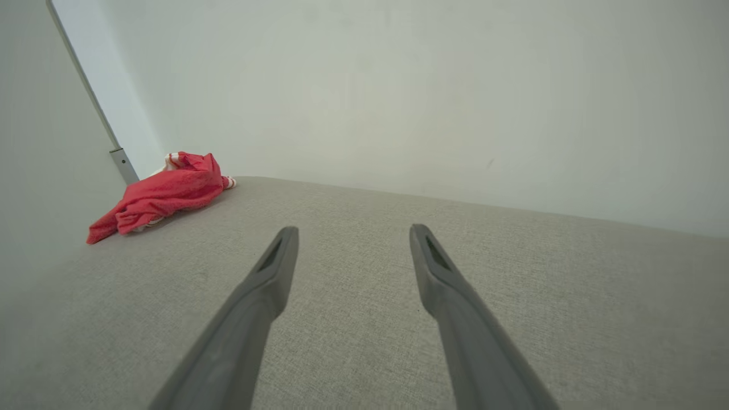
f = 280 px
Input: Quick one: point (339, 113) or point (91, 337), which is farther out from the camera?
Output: point (339, 113)
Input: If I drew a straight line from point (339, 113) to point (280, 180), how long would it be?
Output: around 7.9 inches
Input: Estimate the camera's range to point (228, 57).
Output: around 26.6 inches
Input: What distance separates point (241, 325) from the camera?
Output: around 2.7 inches
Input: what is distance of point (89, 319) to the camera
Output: around 10.2 inches
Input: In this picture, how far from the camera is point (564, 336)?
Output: around 7.1 inches
